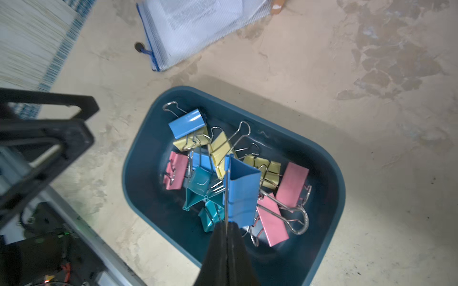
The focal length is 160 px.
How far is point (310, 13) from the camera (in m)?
0.25
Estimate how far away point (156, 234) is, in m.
0.26
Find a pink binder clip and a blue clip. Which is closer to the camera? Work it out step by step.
Pink binder clip: pixel (274, 227), depth ≈ 19.5 cm
Blue clip: pixel (212, 211), depth ≈ 21.6 cm
Depths: 19.5 < 21.6
Closer: pink binder clip
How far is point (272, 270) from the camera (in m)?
0.19
